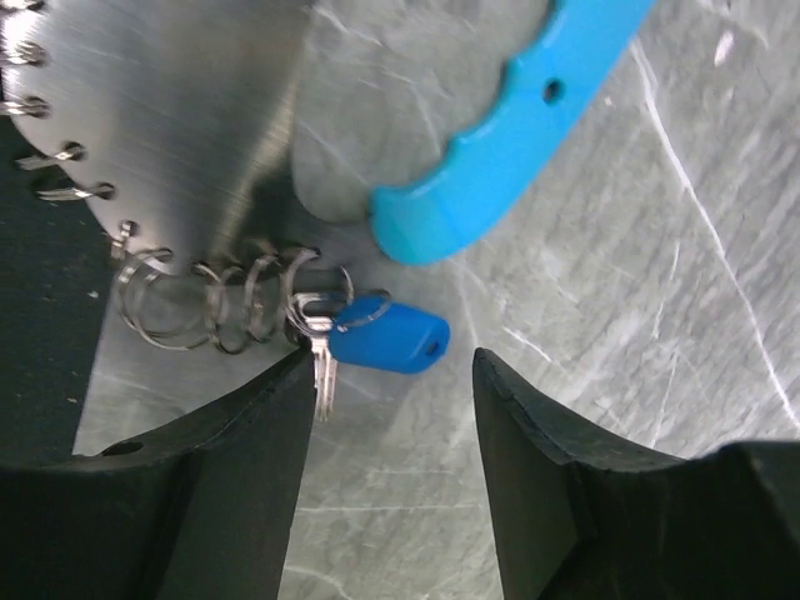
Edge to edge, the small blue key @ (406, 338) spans 2 cm.
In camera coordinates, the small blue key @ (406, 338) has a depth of 15 cm.
